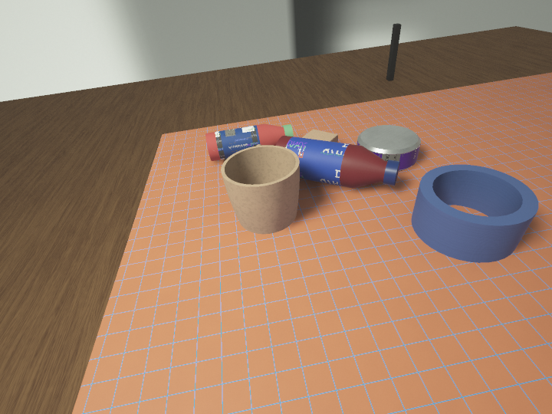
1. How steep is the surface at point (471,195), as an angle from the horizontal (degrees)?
90
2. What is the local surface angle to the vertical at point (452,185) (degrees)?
0
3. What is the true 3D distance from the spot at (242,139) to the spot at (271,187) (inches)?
8
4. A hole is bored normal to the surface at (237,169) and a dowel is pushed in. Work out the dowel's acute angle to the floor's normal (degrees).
87
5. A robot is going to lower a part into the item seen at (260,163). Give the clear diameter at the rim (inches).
3
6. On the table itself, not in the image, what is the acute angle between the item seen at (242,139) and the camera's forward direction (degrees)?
85
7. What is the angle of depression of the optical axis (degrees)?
39
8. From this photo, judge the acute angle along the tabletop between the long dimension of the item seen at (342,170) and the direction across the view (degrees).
27
